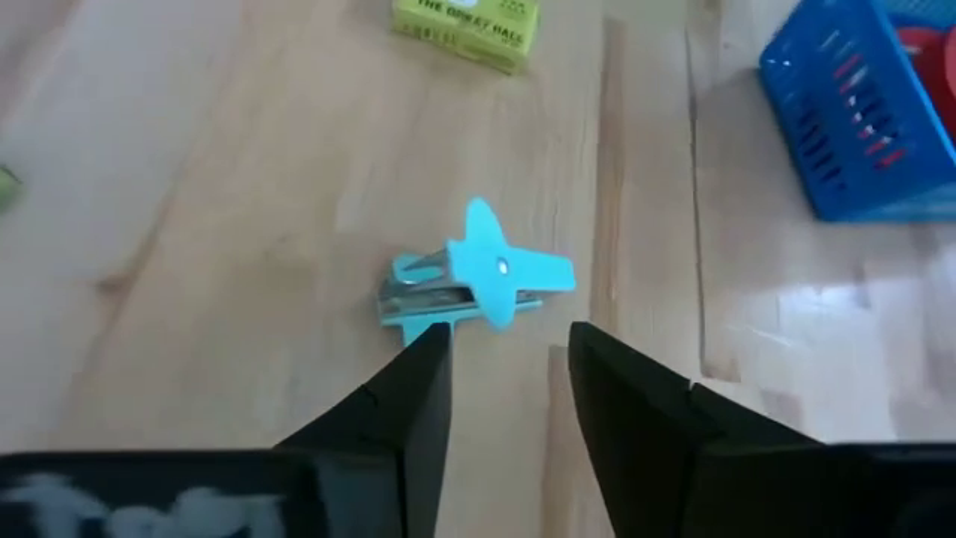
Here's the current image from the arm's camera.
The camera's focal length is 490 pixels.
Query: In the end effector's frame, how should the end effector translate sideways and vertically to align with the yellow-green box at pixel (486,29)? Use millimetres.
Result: left: 7 mm and up: 75 mm
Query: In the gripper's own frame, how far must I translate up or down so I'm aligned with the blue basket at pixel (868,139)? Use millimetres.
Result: up: 37 mm
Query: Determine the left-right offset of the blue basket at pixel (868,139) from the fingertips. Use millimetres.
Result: right: 139 mm
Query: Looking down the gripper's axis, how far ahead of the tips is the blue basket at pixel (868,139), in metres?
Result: ~0.094 m
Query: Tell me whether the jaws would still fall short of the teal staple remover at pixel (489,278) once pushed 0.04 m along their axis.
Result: no
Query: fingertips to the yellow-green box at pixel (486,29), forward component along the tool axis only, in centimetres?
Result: ~10.2 cm
